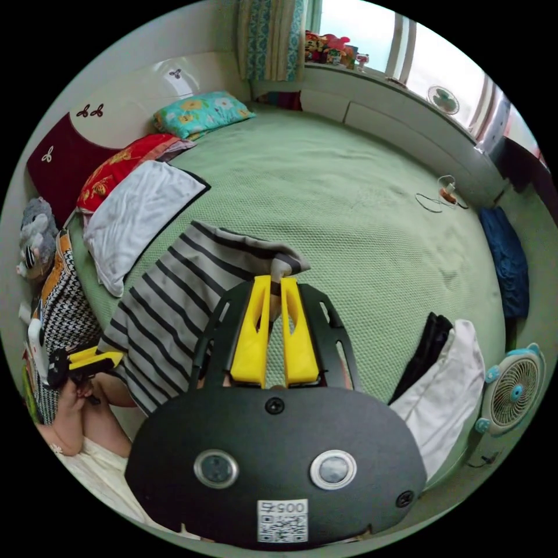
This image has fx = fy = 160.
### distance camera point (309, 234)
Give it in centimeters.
40.1 cm, roughly.

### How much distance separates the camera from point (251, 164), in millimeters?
Roughly 528 mm from the viewpoint.

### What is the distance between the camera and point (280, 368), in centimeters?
Maybe 28.6 cm.

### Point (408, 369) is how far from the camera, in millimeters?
It's 259 mm away.

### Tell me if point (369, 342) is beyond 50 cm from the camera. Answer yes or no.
No.

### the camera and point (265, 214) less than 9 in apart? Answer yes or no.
No.

